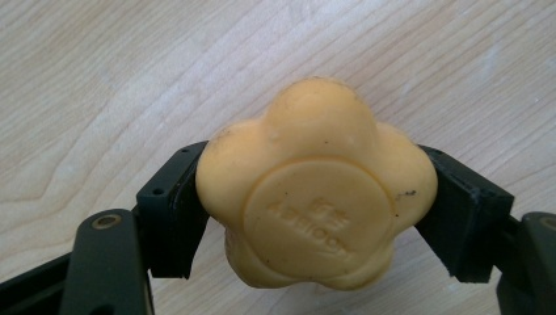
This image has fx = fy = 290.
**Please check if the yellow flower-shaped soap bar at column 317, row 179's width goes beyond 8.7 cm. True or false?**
False.

